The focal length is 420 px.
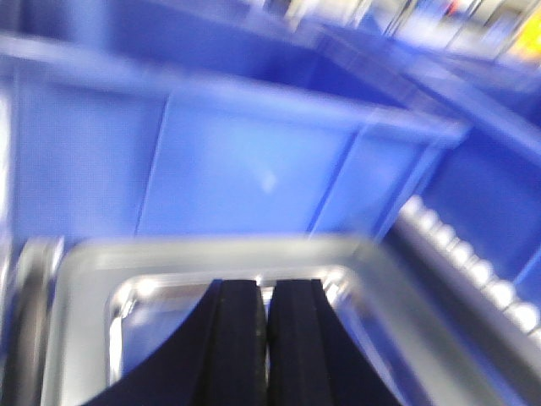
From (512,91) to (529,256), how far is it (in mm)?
498

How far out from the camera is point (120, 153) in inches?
12.25

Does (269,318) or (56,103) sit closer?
(269,318)

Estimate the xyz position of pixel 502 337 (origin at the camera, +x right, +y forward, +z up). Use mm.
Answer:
(233, 404, -146)

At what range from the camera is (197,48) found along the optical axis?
0.629 metres

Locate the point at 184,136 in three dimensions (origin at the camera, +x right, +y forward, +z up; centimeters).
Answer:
(-5.7, 31.7, 3.7)

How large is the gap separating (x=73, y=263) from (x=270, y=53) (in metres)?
0.462

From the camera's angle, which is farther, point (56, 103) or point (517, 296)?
point (517, 296)

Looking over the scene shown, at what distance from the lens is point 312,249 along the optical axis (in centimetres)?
43.9

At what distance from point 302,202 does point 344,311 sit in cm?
11.3

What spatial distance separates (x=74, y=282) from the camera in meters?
0.319

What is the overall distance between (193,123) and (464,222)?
1.182 ft

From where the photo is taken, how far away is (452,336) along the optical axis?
15.82 inches

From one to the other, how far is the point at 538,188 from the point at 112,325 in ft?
1.421

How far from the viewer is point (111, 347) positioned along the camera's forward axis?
280 mm

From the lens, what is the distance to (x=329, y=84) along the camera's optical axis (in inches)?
26.06

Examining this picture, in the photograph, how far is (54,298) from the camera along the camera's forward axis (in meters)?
0.301

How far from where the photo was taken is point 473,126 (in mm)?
481

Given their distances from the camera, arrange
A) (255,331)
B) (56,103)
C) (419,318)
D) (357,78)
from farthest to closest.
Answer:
(357,78), (419,318), (56,103), (255,331)

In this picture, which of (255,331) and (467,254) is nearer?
(255,331)

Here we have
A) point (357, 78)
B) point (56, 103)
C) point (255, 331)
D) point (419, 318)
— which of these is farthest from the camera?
point (357, 78)

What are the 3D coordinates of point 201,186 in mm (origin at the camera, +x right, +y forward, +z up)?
(-50, 355, -1)
